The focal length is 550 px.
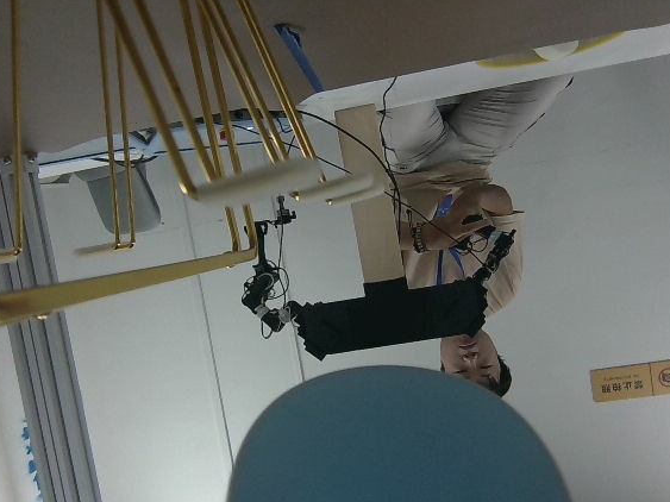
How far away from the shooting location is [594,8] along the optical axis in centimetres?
51.6

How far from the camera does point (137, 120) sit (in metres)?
0.642

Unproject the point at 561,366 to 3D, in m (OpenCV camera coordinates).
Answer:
(1.019, 0.523, 2.466)

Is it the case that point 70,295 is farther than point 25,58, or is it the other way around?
point 25,58

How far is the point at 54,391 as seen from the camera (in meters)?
0.690

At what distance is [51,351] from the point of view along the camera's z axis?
2.259ft

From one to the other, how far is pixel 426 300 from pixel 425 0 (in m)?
0.887

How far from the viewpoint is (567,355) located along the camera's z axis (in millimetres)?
2460

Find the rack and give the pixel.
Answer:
(257,182)

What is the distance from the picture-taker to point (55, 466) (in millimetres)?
690

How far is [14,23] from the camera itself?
0.320 meters

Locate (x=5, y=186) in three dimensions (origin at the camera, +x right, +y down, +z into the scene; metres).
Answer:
(-0.403, -0.079, 0.682)

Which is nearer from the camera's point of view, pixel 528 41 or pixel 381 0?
pixel 381 0

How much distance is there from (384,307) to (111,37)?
3.093 feet

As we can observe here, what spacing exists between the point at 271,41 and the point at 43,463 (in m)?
0.588

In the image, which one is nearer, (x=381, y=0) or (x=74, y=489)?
(x=381, y=0)

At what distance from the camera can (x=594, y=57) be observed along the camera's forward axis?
3.787ft

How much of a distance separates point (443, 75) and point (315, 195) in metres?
1.008
